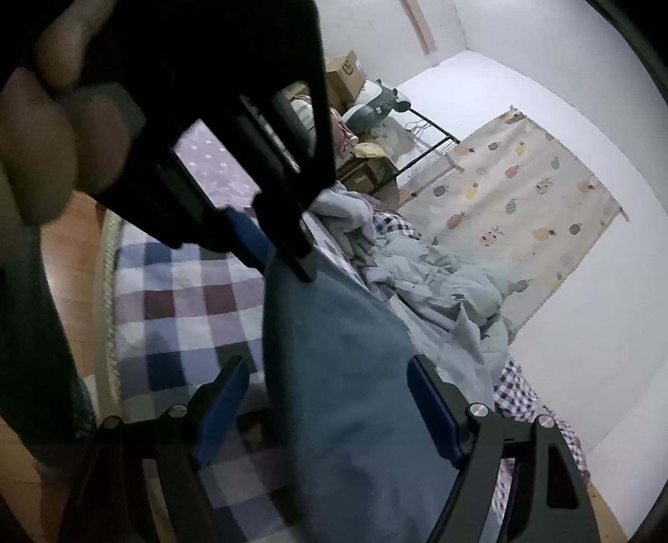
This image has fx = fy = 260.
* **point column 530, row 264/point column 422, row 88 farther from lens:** Point column 422, row 88.
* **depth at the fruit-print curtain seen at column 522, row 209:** 1227 mm.
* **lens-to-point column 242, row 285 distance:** 191 mm.
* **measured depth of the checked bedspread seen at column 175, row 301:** 157 mm.
